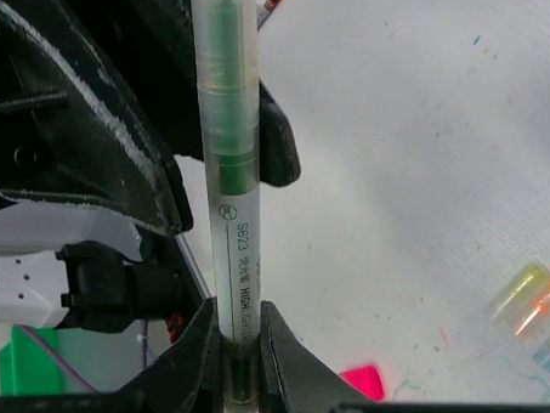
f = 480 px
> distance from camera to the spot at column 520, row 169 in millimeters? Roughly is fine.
Somewhere near 291 millimetres.
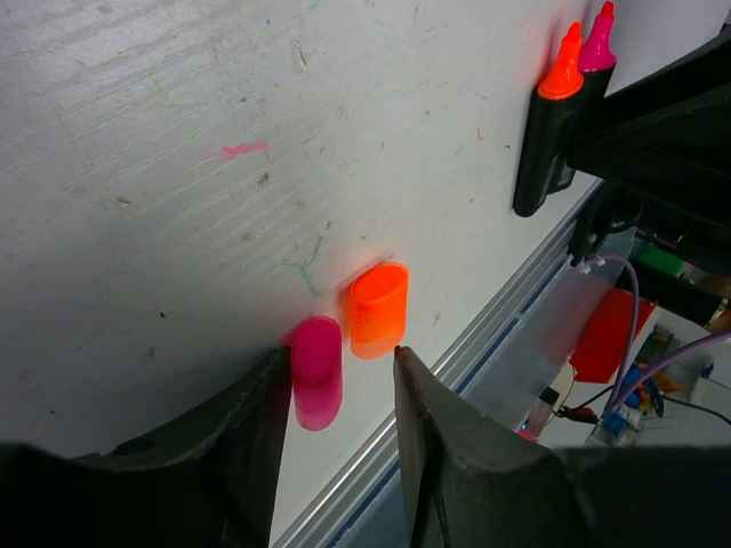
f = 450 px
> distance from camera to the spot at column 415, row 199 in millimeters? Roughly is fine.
Somewhere near 167 millimetres.
